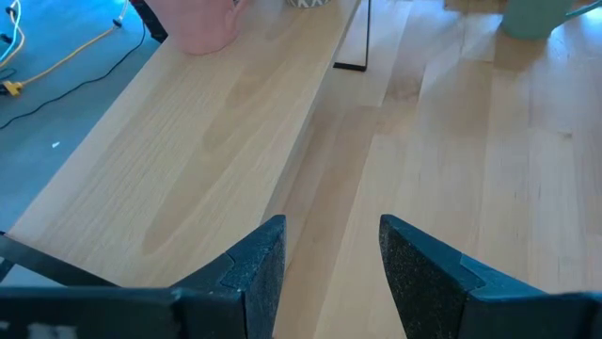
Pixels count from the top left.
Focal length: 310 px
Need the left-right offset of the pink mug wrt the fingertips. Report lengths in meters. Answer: 0.108 m left
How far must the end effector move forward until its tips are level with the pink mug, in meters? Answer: ~0.216 m
